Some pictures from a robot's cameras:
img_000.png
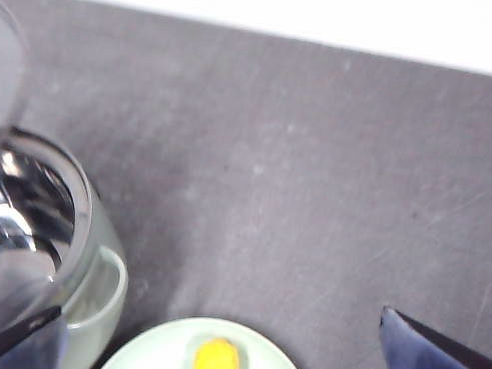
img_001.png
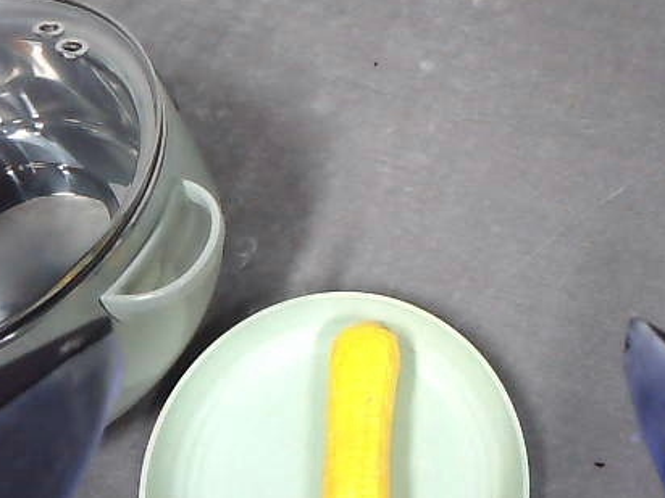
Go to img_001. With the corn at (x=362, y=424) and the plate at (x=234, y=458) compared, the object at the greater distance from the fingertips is the plate.
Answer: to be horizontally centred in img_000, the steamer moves right.
